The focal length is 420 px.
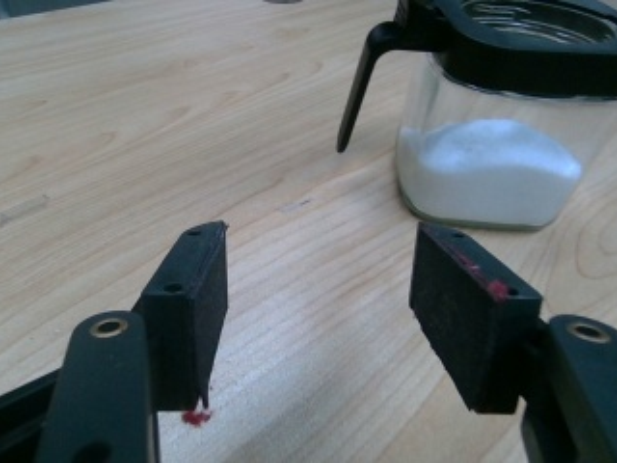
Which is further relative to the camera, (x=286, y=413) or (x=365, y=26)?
(x=365, y=26)

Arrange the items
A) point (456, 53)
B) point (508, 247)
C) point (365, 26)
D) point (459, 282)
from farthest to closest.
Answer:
point (365, 26) > point (508, 247) > point (456, 53) > point (459, 282)

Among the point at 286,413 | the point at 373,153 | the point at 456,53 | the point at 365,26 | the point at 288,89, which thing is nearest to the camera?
the point at 286,413

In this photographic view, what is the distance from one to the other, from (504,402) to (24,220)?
0.195 m

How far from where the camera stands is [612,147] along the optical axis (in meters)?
0.262

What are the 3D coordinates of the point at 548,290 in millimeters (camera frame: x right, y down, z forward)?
(97, 24, 175)

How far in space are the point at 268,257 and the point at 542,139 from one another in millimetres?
117

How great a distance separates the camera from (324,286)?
16.7 centimetres

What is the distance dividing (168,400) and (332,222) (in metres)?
0.130

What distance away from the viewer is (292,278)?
169mm

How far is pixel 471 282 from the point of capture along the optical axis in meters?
0.078

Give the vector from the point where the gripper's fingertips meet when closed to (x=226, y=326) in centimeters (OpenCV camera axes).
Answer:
(-3.2, 2.7, 3.6)

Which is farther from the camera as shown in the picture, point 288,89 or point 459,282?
point 288,89

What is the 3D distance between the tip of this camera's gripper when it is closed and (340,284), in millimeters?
57

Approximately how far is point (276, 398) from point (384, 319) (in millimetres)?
50

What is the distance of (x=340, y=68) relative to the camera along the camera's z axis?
31.9 cm

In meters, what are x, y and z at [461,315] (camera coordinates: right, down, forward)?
(0.029, 0.016, 0.082)

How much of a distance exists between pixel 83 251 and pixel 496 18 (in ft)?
0.666

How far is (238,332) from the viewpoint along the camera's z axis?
0.487ft

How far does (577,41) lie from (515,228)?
0.265 feet

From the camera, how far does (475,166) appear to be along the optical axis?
17.6cm

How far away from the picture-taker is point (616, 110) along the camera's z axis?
0.157 meters

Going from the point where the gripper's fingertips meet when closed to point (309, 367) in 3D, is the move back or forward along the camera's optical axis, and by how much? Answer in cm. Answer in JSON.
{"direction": "forward", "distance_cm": 2.7}

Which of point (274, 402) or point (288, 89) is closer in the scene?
point (274, 402)

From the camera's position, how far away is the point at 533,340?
0.073 meters

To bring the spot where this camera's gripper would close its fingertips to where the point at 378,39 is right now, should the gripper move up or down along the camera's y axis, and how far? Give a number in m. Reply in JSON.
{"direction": "up", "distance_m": 0.083}

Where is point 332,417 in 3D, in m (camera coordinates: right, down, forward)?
(0.007, 0.058, 0.130)
